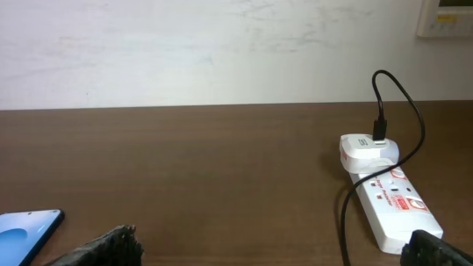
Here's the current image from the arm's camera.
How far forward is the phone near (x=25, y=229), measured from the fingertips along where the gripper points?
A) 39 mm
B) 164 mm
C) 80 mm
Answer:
B
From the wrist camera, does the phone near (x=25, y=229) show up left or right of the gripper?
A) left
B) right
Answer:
A
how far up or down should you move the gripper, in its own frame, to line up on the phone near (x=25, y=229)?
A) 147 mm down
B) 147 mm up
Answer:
A
